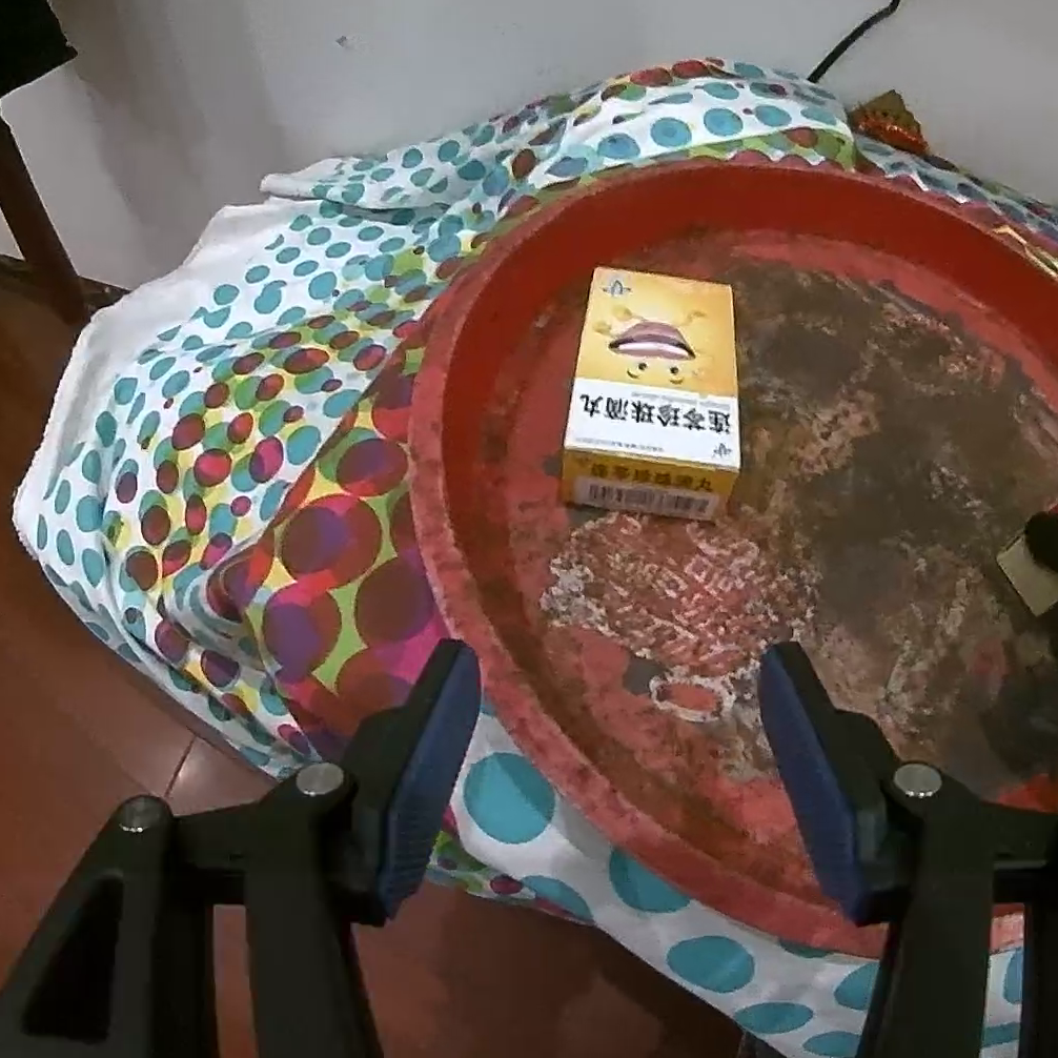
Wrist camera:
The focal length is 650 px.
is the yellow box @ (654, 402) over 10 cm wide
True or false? false
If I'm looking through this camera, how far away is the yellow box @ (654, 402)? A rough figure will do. 19 cm
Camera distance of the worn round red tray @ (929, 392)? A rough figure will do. 25 cm
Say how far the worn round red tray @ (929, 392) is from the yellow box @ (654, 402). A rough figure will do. 14 cm
